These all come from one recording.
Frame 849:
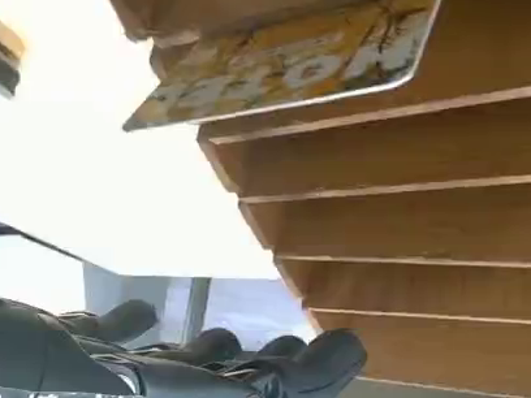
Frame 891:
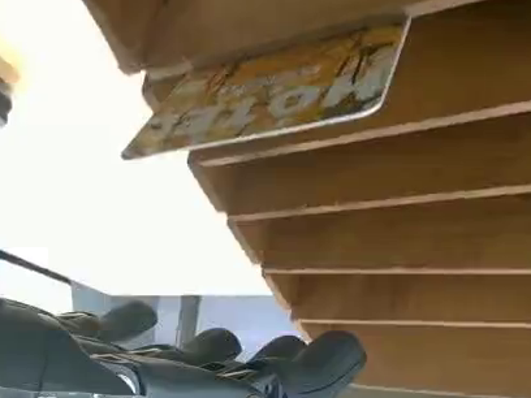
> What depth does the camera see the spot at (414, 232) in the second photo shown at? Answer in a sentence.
The depth is 16.8 cm.
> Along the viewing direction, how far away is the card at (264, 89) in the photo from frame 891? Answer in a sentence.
That's 10.9 cm.
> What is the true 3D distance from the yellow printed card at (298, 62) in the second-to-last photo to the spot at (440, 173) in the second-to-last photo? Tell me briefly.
About 5.5 cm, straight-line.
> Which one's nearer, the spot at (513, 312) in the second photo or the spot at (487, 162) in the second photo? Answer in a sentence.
Pretty sure it's the spot at (487, 162) in the second photo.
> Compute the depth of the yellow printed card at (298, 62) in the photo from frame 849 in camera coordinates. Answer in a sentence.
It's about 9.4 cm away.
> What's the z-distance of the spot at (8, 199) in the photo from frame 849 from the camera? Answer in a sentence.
The spot at (8, 199) in the photo from frame 849 sits about 52.4 cm away.
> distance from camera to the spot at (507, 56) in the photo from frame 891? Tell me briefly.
Looks like 12.2 cm.
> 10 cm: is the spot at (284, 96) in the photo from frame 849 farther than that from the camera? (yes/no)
no
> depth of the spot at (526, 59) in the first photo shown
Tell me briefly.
11.0 cm or so.
